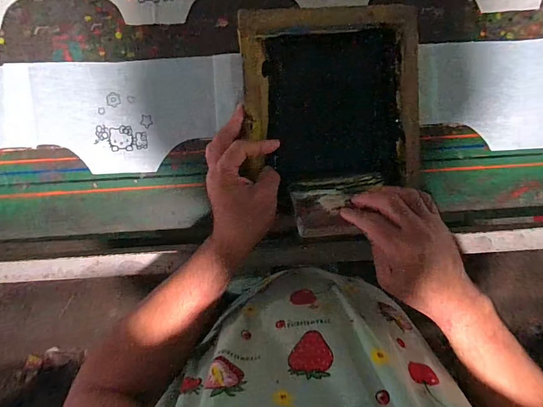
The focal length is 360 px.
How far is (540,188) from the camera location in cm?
52.0

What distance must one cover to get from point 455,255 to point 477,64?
0.29 metres

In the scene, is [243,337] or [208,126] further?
[208,126]

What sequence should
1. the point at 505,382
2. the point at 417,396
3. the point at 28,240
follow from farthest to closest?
1. the point at 28,240
2. the point at 505,382
3. the point at 417,396

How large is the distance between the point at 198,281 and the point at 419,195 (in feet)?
0.88

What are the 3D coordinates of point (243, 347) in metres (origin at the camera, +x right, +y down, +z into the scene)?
(-0.029, 0.149, 0.368)

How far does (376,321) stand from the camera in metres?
0.40

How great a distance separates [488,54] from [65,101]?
58.9 centimetres

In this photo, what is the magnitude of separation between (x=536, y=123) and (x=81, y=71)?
64.4 cm

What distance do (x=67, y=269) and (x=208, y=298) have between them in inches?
9.47

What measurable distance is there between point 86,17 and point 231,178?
314mm

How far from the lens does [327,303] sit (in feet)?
1.35

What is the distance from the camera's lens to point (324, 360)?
1.141 ft

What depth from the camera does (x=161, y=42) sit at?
49.2 centimetres

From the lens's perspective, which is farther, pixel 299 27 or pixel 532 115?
pixel 532 115

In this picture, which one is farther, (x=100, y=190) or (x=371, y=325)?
(x=100, y=190)

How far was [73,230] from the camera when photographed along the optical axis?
50.8cm

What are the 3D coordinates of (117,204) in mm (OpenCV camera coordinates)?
(-218, 1, 504)

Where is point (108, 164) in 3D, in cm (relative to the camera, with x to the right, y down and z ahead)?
(-22.7, -5.4, 49.7)

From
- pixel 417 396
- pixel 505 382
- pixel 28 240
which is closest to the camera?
pixel 417 396

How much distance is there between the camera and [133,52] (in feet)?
1.61

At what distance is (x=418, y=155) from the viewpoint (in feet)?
1.55

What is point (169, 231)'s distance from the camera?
512mm
